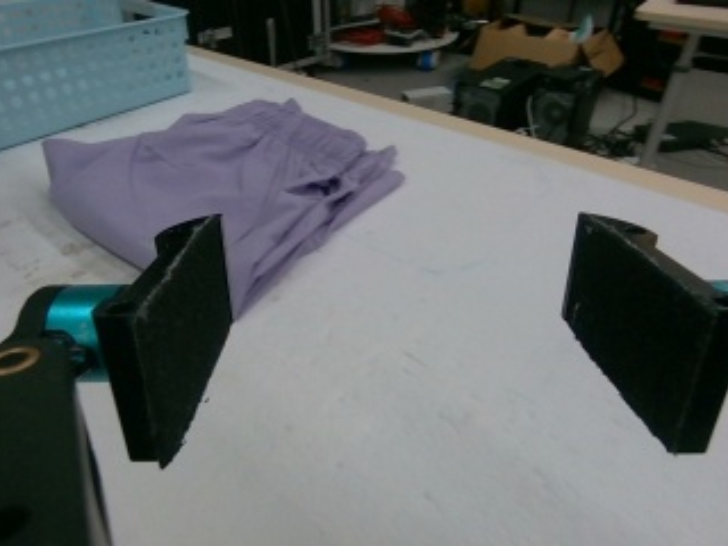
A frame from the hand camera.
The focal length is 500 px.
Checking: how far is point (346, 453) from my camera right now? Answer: 21.2 centimetres
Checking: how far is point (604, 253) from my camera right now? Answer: 9.8 centimetres
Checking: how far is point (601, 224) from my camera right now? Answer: 10.0 centimetres
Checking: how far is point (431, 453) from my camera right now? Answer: 21.2 centimetres
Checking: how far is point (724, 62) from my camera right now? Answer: 205.0 centimetres
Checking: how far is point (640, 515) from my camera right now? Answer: 19.3 centimetres
